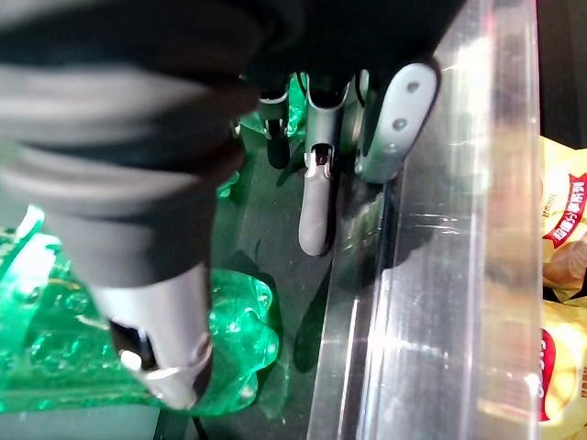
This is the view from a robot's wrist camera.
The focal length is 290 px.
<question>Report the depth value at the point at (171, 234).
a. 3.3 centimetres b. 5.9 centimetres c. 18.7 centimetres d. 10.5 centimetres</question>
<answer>b</answer>
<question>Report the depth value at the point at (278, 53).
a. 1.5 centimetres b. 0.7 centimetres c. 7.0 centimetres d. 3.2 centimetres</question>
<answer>c</answer>
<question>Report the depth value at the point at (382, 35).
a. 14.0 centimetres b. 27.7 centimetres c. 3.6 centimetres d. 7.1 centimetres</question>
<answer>d</answer>
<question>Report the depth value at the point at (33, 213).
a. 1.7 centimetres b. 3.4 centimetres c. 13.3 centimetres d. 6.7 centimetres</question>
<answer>c</answer>
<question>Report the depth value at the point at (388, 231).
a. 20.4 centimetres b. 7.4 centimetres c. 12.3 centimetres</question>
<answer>c</answer>
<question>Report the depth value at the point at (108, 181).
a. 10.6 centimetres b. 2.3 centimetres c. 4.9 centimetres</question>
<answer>c</answer>
